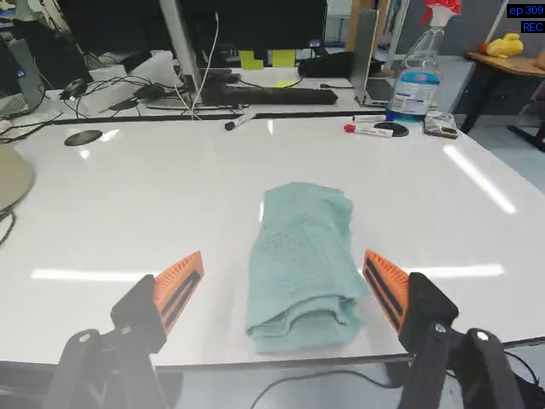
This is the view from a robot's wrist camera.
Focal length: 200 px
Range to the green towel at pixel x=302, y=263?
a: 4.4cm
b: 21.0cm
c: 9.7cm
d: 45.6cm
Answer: b
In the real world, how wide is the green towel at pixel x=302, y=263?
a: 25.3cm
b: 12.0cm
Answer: b
